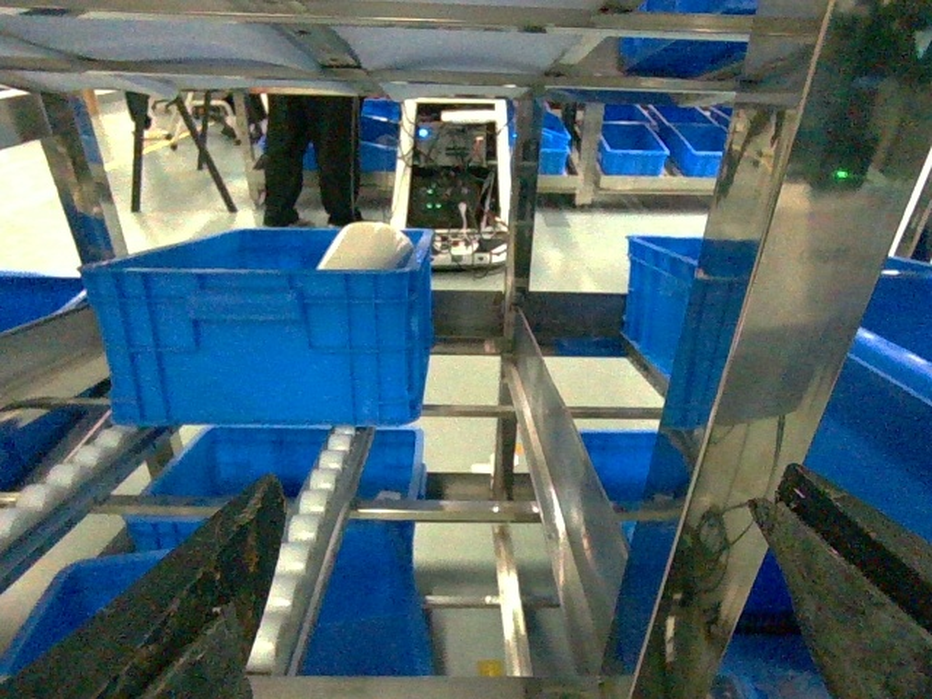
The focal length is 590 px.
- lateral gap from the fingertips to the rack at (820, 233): 8.5 centimetres to the right
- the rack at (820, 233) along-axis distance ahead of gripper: 8.1 centimetres
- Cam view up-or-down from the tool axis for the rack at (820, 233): up
